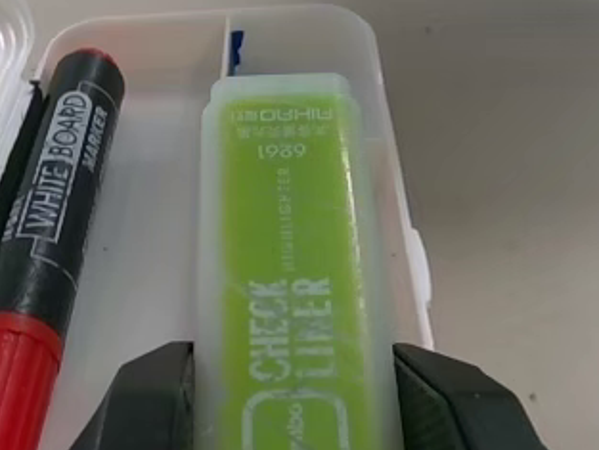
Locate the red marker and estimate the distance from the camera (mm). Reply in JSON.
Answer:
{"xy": [20, 374], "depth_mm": 119}

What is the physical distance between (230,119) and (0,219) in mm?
63

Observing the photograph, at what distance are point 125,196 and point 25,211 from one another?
31mm

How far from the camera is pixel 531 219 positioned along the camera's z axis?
17.0 centimetres

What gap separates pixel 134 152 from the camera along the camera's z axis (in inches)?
7.18

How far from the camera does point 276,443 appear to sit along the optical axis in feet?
0.27

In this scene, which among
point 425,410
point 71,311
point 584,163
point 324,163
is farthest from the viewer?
point 584,163

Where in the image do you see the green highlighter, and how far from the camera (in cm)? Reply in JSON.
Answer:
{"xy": [289, 374], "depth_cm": 8.7}

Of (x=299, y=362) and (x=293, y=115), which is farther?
(x=293, y=115)

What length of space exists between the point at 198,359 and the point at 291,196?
26mm

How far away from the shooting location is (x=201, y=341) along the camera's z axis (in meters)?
0.09

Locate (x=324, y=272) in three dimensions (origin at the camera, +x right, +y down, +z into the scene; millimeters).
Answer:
(3, 6, 95)

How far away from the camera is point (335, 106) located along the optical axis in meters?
0.11

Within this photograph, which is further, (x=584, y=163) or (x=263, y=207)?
(x=584, y=163)

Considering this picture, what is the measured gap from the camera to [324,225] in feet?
0.33

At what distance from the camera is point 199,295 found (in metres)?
0.10

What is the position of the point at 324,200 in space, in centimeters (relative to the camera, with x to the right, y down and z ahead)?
(0.3, -0.3, 10.2)

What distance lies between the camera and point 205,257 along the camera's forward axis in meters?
0.10
